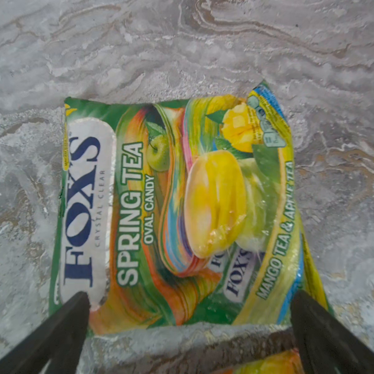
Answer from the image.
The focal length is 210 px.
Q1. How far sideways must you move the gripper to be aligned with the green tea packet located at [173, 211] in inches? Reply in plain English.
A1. Looks like 0.3 inches to the left.

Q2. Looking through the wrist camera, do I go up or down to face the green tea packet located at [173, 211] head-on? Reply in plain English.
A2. Camera frame says up.

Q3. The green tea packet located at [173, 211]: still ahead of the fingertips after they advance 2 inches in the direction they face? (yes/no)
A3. No

